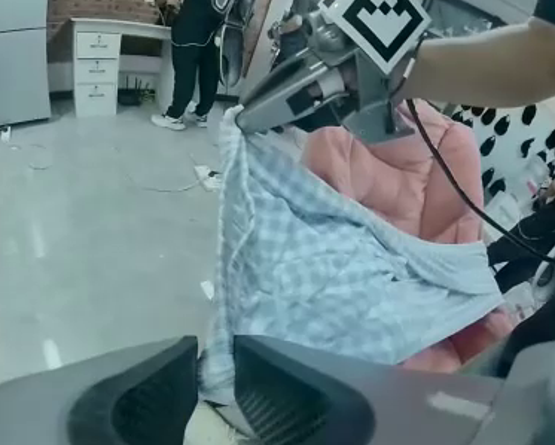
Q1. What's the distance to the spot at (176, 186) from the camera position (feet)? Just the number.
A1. 3.6

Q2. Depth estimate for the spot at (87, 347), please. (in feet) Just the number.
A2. 1.5

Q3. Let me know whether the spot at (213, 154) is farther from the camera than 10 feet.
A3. no

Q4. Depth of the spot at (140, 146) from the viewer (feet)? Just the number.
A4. 4.0

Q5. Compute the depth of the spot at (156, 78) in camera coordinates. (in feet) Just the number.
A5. 5.6

